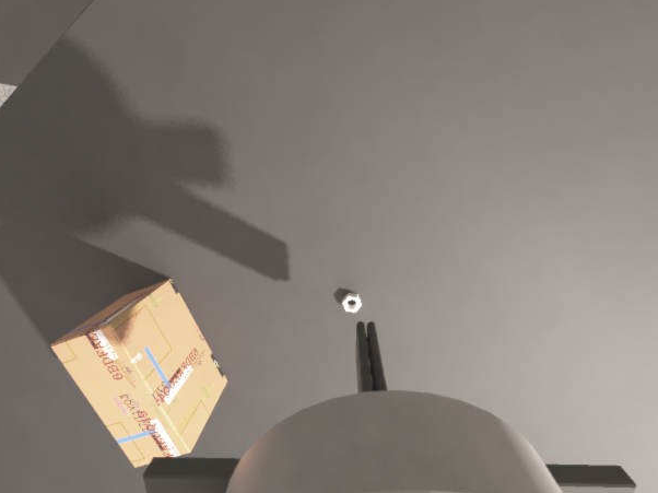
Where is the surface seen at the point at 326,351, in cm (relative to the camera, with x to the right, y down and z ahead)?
(-0.2, 6.8, 21.0)

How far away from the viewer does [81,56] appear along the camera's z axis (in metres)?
0.166

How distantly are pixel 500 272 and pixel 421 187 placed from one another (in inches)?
2.75

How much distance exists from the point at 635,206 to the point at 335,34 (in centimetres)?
18.4

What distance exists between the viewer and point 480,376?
0.209 meters

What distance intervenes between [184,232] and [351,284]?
0.104 metres

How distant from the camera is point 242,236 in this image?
19.0 centimetres

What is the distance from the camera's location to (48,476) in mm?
258

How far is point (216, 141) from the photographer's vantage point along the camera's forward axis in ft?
0.572

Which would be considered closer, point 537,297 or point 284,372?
point 537,297

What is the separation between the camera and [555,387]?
0.208 m

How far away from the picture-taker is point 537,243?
18.0 cm

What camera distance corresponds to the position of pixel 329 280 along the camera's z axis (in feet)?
0.639

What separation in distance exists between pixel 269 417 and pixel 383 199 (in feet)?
0.557

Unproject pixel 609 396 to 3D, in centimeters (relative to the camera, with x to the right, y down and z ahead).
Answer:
(18.2, 9.7, 20.7)
